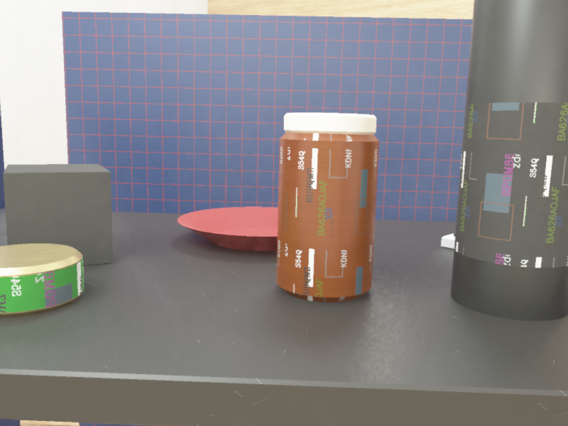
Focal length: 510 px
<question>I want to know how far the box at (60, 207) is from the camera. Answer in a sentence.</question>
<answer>It's 470 millimetres away.</answer>
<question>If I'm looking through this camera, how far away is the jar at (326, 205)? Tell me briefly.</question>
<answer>Estimated at 383 millimetres.</answer>
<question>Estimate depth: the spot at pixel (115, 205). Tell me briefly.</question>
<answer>Close to 1080 millimetres.</answer>
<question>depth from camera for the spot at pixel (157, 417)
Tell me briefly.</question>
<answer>About 279 millimetres.</answer>
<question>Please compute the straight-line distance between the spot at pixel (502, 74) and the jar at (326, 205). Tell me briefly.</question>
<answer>Approximately 153 millimetres.</answer>
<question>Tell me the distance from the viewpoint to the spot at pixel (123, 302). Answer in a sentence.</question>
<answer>Its depth is about 390 millimetres.</answer>
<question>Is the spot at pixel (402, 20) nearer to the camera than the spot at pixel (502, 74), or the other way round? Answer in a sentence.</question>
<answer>The spot at pixel (502, 74) is closer to the camera.</answer>
